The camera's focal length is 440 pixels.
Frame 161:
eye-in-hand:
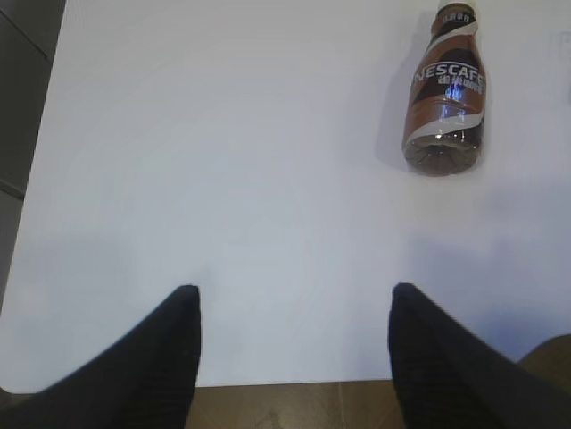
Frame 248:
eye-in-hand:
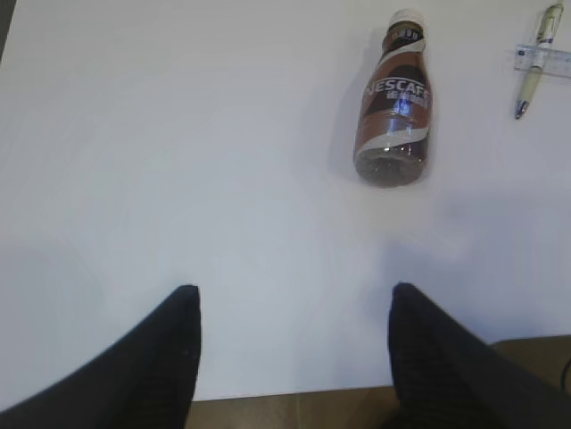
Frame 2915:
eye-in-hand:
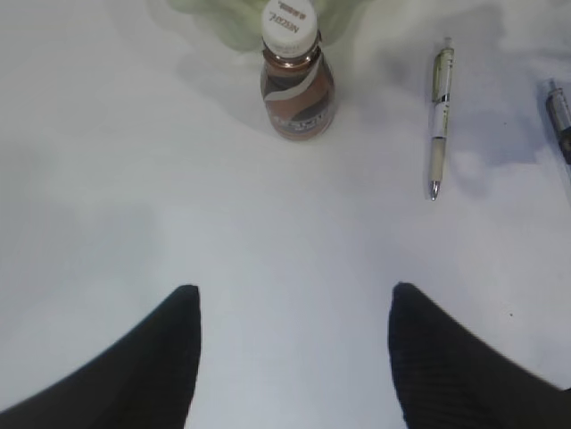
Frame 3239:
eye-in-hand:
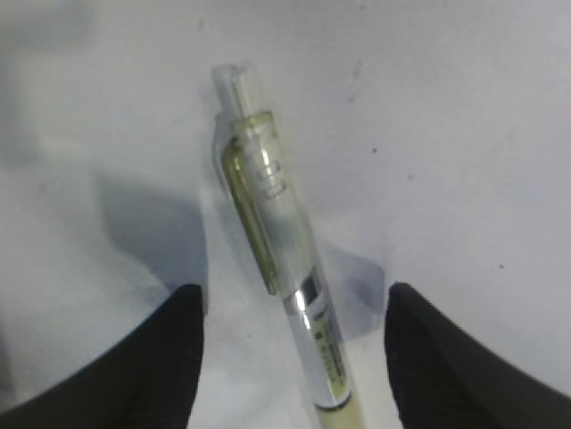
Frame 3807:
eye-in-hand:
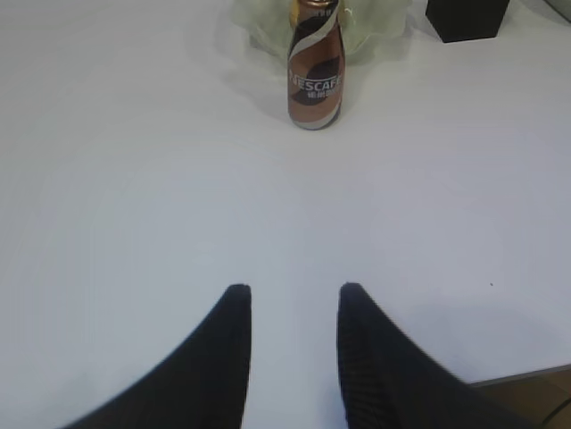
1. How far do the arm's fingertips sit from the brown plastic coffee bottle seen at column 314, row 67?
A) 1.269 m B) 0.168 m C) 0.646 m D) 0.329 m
D
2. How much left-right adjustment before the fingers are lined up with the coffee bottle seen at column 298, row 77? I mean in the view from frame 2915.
Right by 0.004 m
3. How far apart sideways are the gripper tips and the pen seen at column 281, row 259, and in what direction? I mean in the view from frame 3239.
Left by 0.003 m
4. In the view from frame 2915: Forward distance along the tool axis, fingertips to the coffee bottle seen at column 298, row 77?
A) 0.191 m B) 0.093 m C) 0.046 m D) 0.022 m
A
